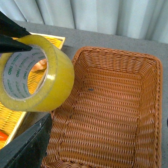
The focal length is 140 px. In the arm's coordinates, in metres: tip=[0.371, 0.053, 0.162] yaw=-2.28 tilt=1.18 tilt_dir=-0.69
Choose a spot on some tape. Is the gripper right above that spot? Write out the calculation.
Tape: at (36, 77)
Where the gripper would land: (104, 165)
Error right in the image ≈ -0.206 m
Error up in the image ≈ 0.241 m
Image right, in the arm's axes = (cos(yaw), sin(yaw)) = (cos(-2.28), sin(-2.28)) = (-0.651, -0.759)
Image up, in the arm's axes = (-sin(yaw), cos(yaw)) = (0.759, -0.651)
Move = error right · image right + error up · image up = -0.206 · (-0.651, -0.759) + 0.241 · (0.759, -0.651) = (0.317, -0.001) m
New position = tip + move = (0.371, 0.053) + (0.317, -0.001) = (0.688, 0.052) m
Length of the move = √(0.317² + (-0.001)²) = 0.317 m
Lined up (within 0.02 m)? 0.317 ≥ 0.02, so no
